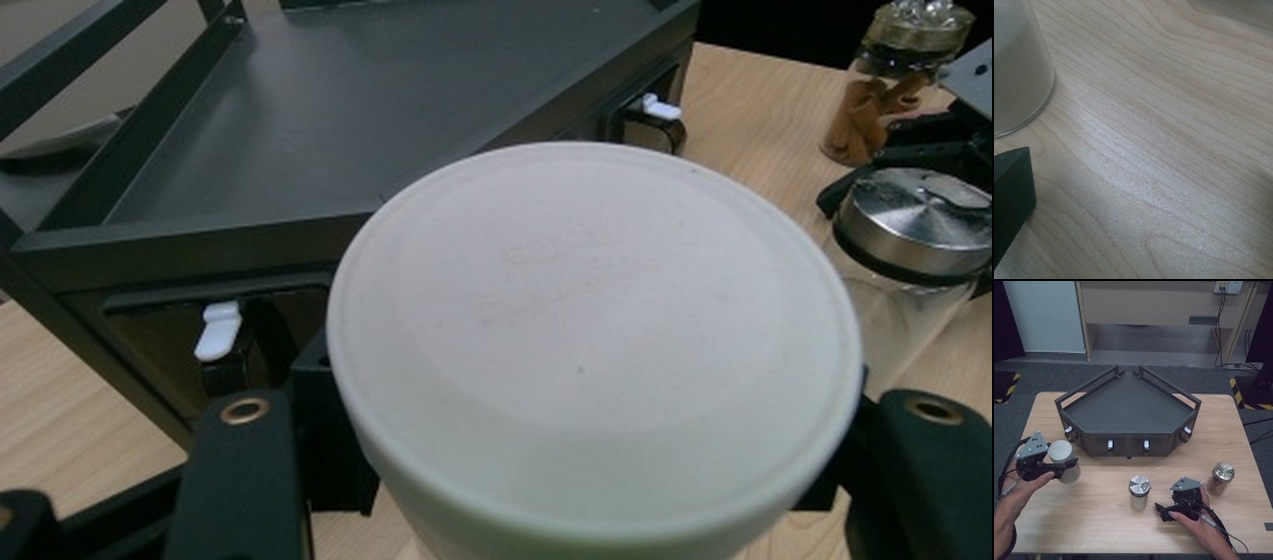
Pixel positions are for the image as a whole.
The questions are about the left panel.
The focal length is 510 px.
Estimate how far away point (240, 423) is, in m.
0.072
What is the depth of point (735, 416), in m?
0.063
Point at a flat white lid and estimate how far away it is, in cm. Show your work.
Pixel: (590, 339)
Opposite edges: (328, 351), (859, 351)
Apparent span = 859 - 328 = 531 px
Actual span ~ 7.3 cm
Distance from the camera = focal length * actual span / apparent span = 510 * 7.3 / 531 = 7.0 cm
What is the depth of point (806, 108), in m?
0.489
